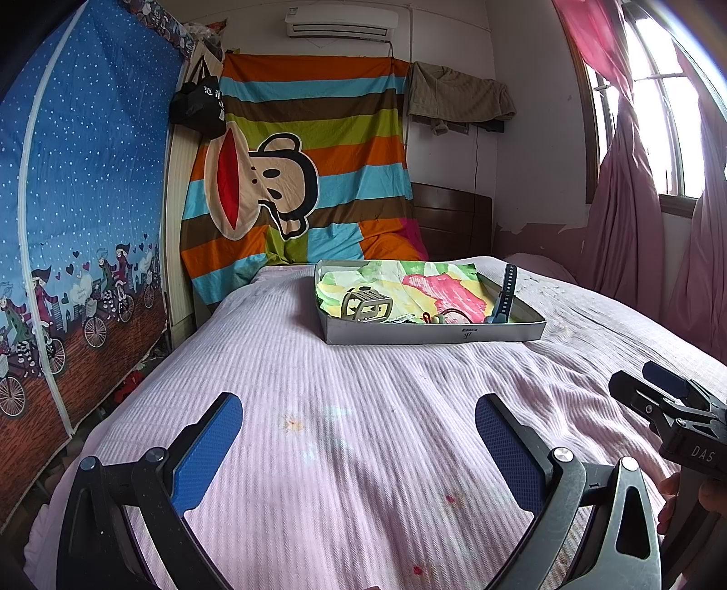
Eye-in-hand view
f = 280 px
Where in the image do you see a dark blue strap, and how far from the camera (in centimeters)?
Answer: (x=505, y=290), 35.4 cm
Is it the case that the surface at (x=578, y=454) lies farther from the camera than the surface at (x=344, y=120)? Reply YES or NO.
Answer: NO.
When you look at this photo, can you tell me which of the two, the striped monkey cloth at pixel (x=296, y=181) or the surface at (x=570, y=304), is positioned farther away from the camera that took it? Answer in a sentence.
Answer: The farther one is the striped monkey cloth at pixel (x=296, y=181).
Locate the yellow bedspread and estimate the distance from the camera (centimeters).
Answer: No yellow bedspread in view, so I can't say.
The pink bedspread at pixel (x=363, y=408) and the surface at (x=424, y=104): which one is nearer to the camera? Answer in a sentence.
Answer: The pink bedspread at pixel (x=363, y=408) is the nearer one.
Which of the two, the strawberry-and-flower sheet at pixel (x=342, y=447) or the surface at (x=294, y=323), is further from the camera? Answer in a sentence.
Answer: I don't see a strawberry-and-flower sheet.
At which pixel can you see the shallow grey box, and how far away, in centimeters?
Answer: (x=432, y=335), 33.0 cm
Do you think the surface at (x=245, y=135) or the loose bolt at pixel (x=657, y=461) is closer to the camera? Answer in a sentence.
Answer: I can't spot any loose bolt.
